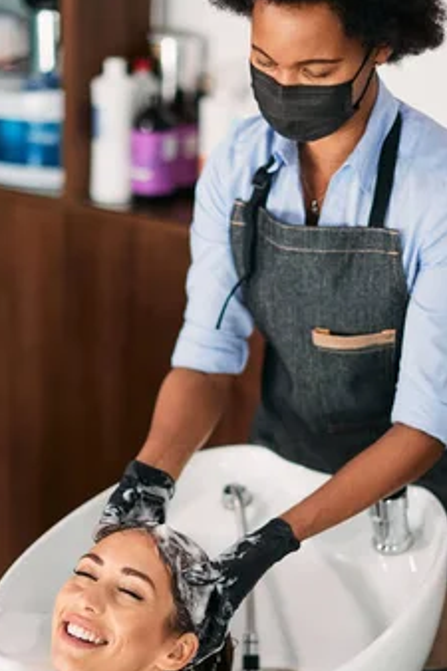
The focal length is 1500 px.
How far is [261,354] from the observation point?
259 cm

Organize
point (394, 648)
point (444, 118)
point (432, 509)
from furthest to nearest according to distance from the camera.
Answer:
point (444, 118) → point (432, 509) → point (394, 648)

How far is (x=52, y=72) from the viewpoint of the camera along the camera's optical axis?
2.91 meters

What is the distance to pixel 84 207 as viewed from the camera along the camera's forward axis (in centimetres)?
277

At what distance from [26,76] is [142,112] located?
30cm

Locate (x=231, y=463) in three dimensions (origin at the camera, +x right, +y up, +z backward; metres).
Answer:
(0.01, -0.16, -1.90)

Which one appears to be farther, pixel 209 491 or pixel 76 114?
pixel 76 114

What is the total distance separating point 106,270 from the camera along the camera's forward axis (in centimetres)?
278

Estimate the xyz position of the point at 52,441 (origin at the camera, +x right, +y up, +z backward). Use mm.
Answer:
(-342, -213, -2996)

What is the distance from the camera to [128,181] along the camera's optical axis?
9.10ft

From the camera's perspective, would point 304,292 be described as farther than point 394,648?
Yes

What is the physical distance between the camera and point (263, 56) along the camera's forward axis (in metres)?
1.68

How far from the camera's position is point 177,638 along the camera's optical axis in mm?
1513

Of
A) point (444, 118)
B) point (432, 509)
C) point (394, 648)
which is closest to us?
point (394, 648)

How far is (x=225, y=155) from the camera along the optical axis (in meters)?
1.89

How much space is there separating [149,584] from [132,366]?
1.33 metres

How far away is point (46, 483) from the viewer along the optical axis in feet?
10.00

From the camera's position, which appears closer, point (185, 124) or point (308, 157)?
point (308, 157)

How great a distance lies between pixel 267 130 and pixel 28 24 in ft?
4.18

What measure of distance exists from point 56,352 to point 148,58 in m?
0.59

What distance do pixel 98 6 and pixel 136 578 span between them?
1.52 metres

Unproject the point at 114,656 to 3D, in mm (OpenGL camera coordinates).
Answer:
(-109, -320, -1486)

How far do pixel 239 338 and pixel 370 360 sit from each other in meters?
0.20
